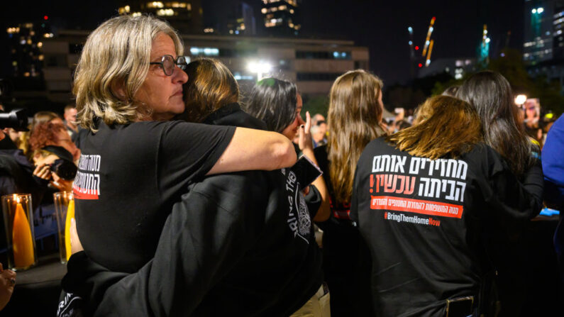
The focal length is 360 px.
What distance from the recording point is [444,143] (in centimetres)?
185

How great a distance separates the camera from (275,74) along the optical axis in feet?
8.46

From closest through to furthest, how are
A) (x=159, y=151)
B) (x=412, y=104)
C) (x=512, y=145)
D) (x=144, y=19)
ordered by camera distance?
(x=159, y=151) < (x=144, y=19) < (x=512, y=145) < (x=412, y=104)

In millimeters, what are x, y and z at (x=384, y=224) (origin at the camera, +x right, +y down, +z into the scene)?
(564, 362, 1968)

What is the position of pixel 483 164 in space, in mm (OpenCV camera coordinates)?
(1020, 29, 1815)

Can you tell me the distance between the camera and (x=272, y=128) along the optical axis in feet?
7.57

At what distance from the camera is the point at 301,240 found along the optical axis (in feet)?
4.58

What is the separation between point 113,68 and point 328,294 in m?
1.24

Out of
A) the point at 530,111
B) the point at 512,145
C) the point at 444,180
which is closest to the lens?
the point at 444,180

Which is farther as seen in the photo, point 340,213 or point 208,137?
point 340,213

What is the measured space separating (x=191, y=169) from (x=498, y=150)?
191 cm

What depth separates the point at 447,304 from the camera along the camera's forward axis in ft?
5.96

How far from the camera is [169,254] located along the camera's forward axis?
1102 millimetres

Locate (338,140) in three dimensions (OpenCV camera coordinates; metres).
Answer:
(0.39, -0.13, 2.47)

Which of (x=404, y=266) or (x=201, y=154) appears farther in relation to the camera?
(x=404, y=266)

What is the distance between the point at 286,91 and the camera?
2279 millimetres

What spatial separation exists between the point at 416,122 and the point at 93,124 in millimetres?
1687

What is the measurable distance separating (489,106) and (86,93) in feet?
7.39

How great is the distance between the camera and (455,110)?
77.6 inches

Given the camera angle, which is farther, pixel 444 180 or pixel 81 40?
pixel 444 180

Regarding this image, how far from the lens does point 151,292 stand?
3.64ft

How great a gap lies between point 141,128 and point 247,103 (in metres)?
1.30

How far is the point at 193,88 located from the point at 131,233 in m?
0.59
